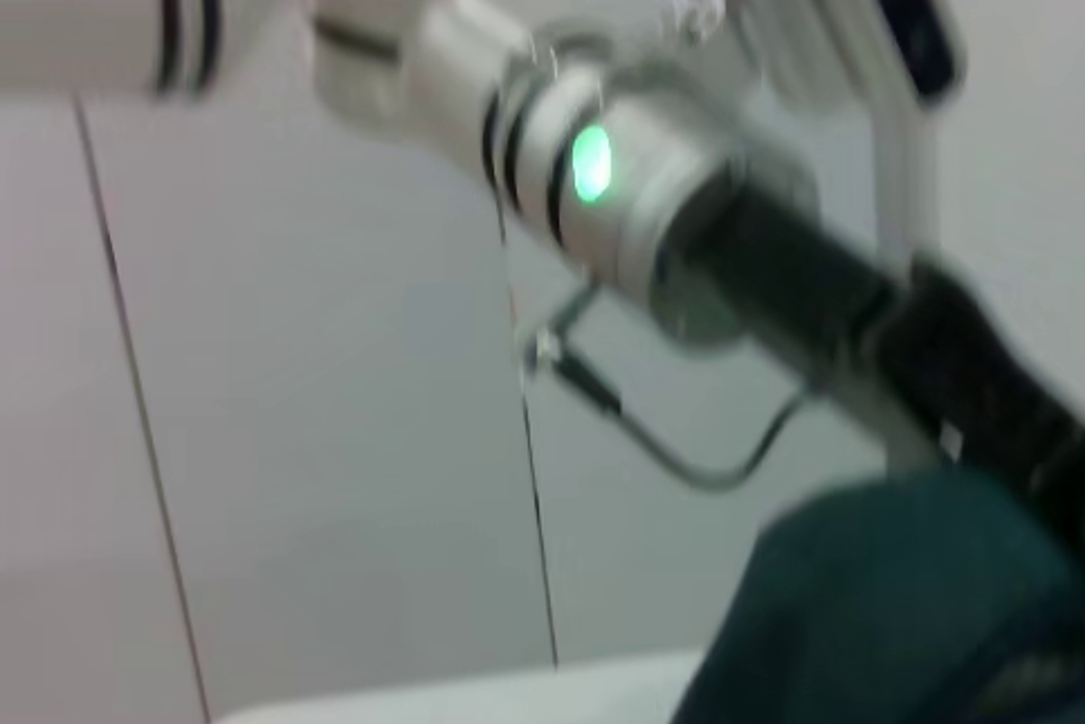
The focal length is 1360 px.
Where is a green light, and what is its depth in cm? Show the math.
Pixel: (589, 158)
Endpoints: (591, 124), (591, 203)
Size in the image = 203 - 124 = 79 px
True size ≈ 2.4 cm
Depth = focal length × true size / size in the image = 1360 × 2.4 / 79 = 41.3 cm
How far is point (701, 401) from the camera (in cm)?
128.4
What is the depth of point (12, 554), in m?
1.307
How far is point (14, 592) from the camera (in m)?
1.321
